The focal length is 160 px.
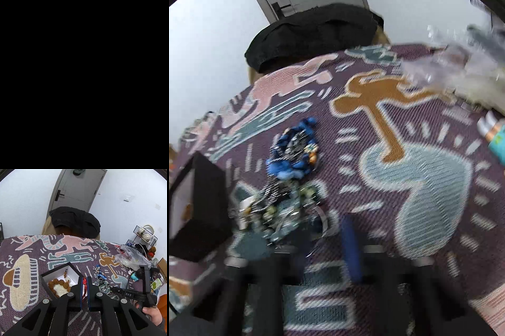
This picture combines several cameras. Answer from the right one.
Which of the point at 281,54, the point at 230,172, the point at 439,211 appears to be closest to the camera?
the point at 439,211

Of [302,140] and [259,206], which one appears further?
[302,140]

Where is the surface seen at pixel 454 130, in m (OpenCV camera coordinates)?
(0.134, -0.045, 0.147)

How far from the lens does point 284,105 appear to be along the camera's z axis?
0.259m

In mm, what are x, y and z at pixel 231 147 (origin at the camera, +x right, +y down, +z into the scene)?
(-185, -39, 243)

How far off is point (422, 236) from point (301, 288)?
10.6 cm

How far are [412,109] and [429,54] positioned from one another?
224mm

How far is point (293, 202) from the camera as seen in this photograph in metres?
0.149

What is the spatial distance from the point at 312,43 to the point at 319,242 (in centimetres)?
57.0

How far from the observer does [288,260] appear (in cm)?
7.2

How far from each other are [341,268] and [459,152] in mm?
155

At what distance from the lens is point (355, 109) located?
0.663 feet

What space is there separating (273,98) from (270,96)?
0.044 ft

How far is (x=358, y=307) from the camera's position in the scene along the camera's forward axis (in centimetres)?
8.6

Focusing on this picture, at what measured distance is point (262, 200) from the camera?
15.6cm

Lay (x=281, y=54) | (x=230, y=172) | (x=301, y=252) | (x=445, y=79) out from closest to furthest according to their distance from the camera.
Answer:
(x=301, y=252)
(x=445, y=79)
(x=230, y=172)
(x=281, y=54)

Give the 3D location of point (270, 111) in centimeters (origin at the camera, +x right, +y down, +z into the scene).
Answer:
(-12.0, -10.3, 26.4)

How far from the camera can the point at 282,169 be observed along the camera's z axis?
140mm

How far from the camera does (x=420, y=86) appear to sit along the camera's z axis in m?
0.198

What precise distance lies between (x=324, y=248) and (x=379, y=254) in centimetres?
5.8

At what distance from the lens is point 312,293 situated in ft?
0.330

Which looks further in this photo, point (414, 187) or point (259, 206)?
point (259, 206)

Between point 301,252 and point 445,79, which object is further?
point 445,79
